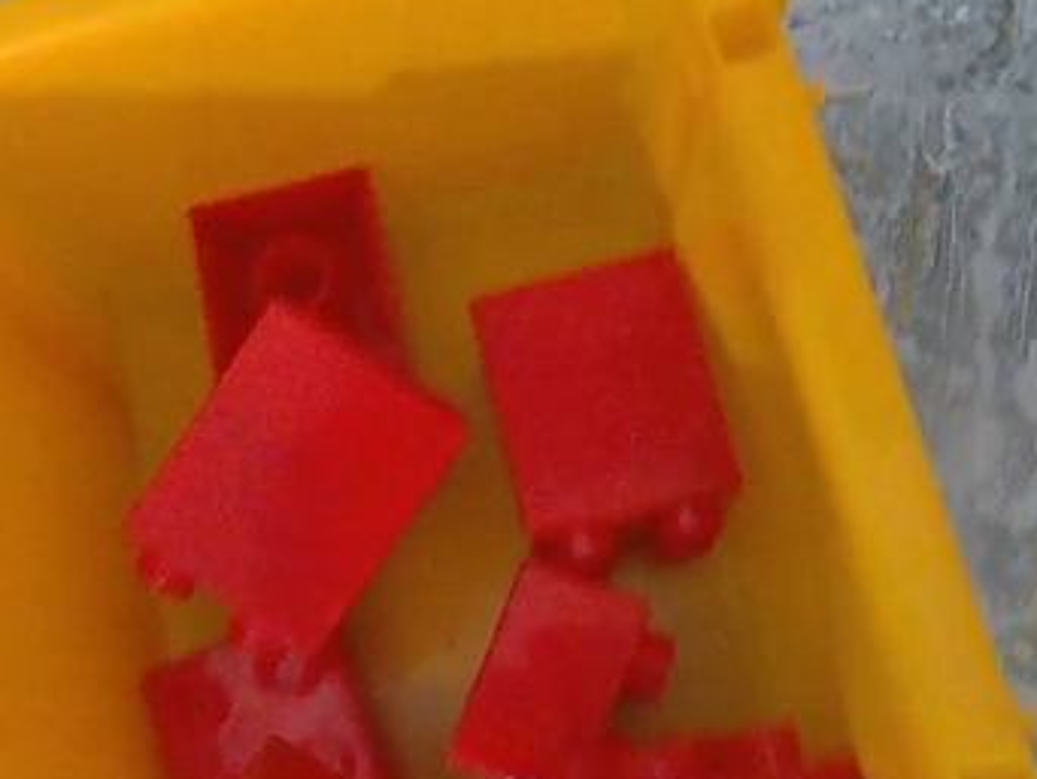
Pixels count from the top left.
**In image coordinates, must the red lego located at (x=592, y=353) move up or down to reach the orange-yellow container located at (x=538, y=28)?**
Up

**Is the red lego located at (x=592, y=353) less than 0.6 inches wide from edge to edge? (yes/no)**
No

